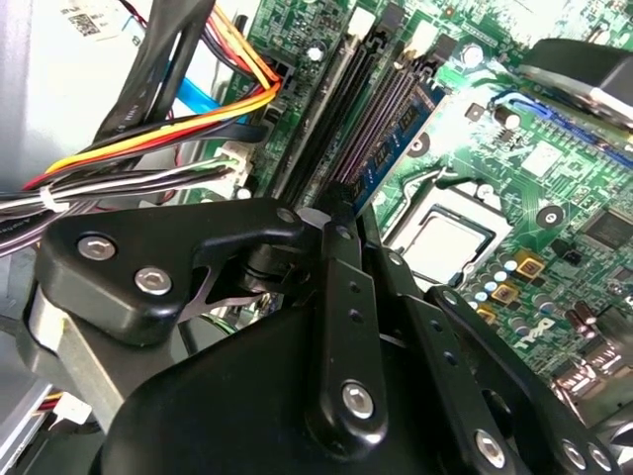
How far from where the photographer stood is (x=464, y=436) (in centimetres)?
6.6

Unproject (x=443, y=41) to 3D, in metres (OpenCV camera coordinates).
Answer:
(0.042, -0.064, 0.129)

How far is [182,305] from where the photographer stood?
0.073 m

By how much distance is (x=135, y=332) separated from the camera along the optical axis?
0.070 metres

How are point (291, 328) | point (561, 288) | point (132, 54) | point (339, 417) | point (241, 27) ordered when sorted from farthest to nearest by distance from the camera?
point (561, 288), point (132, 54), point (241, 27), point (291, 328), point (339, 417)

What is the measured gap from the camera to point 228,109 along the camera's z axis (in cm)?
12.3

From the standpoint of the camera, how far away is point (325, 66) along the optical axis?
0.146 metres

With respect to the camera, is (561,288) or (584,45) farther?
(561,288)

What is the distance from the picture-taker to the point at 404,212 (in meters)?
0.181

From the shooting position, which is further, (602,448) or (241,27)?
(241,27)

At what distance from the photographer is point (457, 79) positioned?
152mm

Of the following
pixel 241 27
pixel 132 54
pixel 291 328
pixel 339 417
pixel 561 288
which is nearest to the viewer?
pixel 339 417

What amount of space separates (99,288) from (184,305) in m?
0.015

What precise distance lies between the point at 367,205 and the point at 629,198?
0.125m

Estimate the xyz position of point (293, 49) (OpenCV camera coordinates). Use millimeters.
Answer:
(-8, -71, 150)

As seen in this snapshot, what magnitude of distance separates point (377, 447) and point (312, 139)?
0.120m

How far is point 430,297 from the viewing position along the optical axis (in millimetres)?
123

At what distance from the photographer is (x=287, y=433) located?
2.46 inches

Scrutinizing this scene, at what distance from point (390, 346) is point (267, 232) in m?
0.044

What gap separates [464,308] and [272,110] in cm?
9.9

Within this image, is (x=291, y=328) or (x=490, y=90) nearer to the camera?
(x=291, y=328)

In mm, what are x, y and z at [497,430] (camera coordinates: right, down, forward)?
(34, 36, 71)
